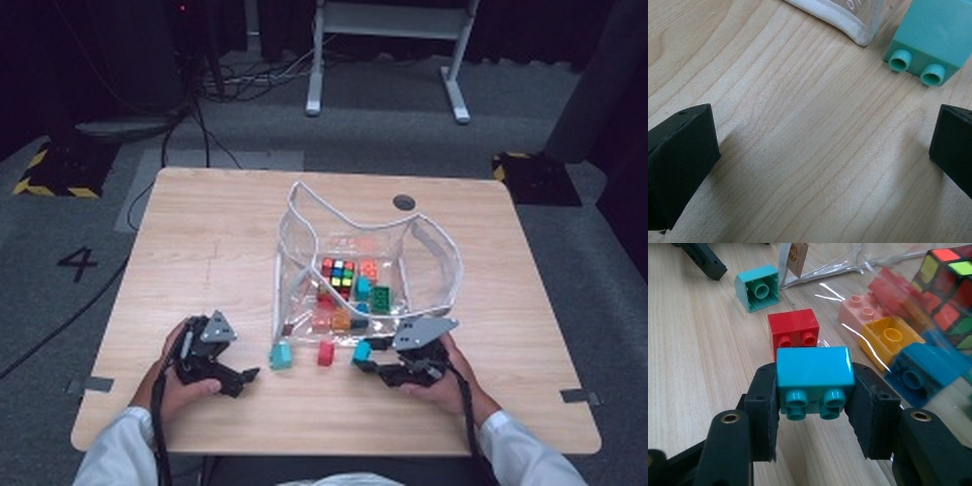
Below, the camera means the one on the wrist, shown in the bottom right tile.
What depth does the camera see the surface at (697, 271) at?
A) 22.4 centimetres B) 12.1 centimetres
A
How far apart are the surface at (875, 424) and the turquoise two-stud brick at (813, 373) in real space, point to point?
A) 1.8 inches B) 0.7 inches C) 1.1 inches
C
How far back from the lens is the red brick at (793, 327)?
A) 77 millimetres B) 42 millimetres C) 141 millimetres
C
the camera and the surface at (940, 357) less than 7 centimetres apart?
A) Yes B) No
B
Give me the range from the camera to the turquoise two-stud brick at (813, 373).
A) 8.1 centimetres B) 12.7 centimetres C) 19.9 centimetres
A
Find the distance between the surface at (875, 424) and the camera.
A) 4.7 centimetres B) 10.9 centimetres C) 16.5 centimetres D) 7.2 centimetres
D
